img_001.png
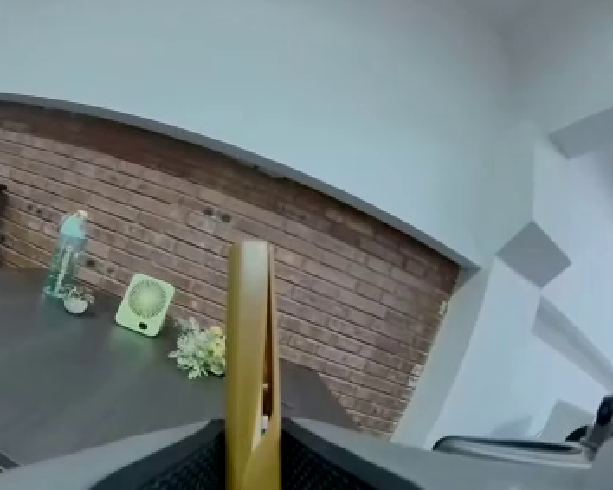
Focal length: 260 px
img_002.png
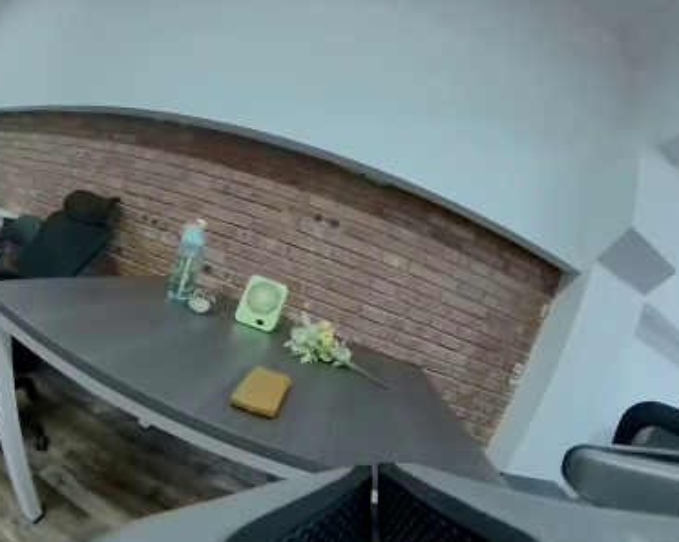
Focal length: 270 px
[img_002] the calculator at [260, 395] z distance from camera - 43.4 cm
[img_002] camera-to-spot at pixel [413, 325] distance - 111.4 cm
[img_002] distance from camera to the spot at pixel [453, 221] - 112.8 cm
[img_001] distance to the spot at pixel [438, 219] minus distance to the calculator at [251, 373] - 96.1 cm
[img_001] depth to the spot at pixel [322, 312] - 102.3 cm
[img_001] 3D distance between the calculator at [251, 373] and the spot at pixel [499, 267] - 129.4 cm
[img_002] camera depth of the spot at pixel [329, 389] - 58.4 cm
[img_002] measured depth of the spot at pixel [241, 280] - 116.5 cm
